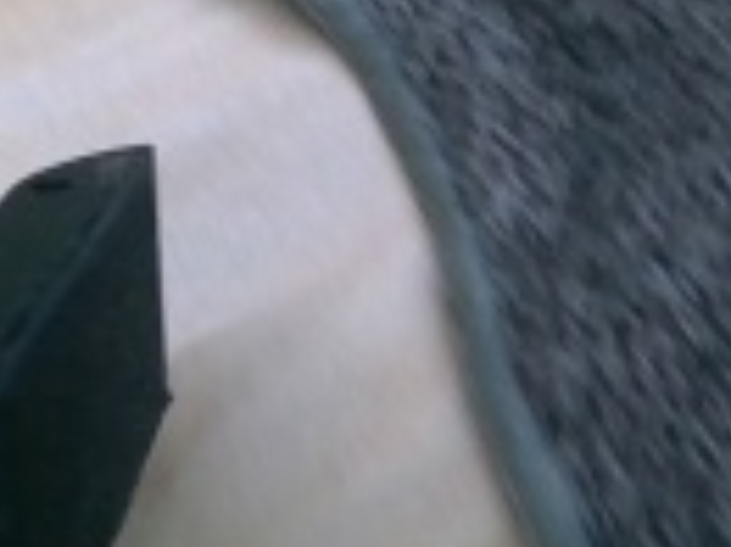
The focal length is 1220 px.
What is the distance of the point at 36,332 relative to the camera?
0.239 ft

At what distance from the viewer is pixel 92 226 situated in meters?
0.084

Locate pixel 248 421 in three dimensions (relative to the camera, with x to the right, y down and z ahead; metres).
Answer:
(-0.011, 0.014, 0.116)

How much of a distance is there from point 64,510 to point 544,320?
56mm

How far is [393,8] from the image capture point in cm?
13.0

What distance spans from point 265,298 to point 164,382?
0.013 meters

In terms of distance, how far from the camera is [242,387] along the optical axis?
11.8cm

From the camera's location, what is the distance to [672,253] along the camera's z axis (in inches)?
4.77

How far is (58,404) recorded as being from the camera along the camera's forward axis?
77mm

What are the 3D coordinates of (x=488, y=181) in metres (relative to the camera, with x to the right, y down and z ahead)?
(0.013, -0.010, 0.124)

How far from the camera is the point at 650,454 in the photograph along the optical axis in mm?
114

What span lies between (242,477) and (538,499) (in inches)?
1.08

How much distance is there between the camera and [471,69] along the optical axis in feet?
0.421

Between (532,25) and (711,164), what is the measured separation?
0.024 metres

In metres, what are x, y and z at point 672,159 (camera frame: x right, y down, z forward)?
(0.032, -0.012, 0.125)

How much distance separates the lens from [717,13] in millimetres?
131
